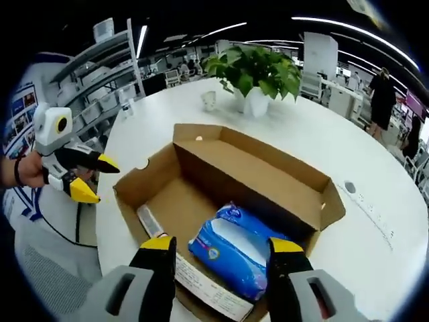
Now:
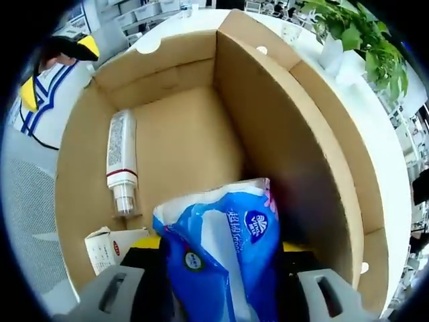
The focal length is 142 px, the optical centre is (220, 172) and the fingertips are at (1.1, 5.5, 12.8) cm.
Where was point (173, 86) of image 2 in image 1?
[163, 182]
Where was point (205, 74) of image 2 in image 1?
[176, 170]
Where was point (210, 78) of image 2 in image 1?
[179, 171]
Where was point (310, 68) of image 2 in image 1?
[229, 129]
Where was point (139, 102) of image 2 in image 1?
[146, 198]
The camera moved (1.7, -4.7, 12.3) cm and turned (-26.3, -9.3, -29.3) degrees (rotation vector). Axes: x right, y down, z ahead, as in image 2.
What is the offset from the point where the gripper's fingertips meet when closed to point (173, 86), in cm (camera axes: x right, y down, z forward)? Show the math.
Same point in image 1: (163, 182)
Lens distortion: significant, but it mostly cancels in the depth
Corrected for the turn = (163, 182) rotated by (26.3, 9.3, 29.3) degrees = (203, 91)
Shift in x = 203 - 173 = 30 px
Pixels from centre = 203 - 220 = -17 px
Depth = (focal length * move right - pixels from centre * move ahead) / shift = (142 * 1.7 - (-17) * 12.3) / 30 = (241.4 - (-209.1)) / 30 = 450.5 / 30 = 15.0 cm
Right of the camera ~ -6.0 cm
Down from the camera ~ -11.0 cm
Offset = (right, down, depth) - fingertips = (-6.0, -11.0, 15.0) - (1.1, 5.5, 12.8) = (-7.1, -16.5, 2.2) cm
Would the fingertips close on that exact spot? no
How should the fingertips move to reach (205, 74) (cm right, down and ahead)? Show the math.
Same point in image 1: (176, 170)
Lens distortion: significant, but it mostly cancels in the depth
Corrected for the turn = (176, 170) rotated by (26.3, 9.3, 29.3) degrees = (220, 84)
Shift in x = 220 - 205 = 15 px
Pixels from centre = 220 - 220 = 0 px
Depth = (focal length * move right - pixels from centre * move ahead) / shift = (142 * 1.7 - 0 * 12.3) / 15 = (241.4 - 0) / 15 = 241.4 / 15 = 16.1 cm
Right of the camera ~ -2.1 cm
Down from the camera ~ -13.4 cm
Offset = (right, down, depth) - fingertips = (-2.1, -13.4, 16.1) - (1.1, 5.5, 12.8) = (-3.2, -18.9, 3.3) cm
Would the fingertips close on that exact spot? no
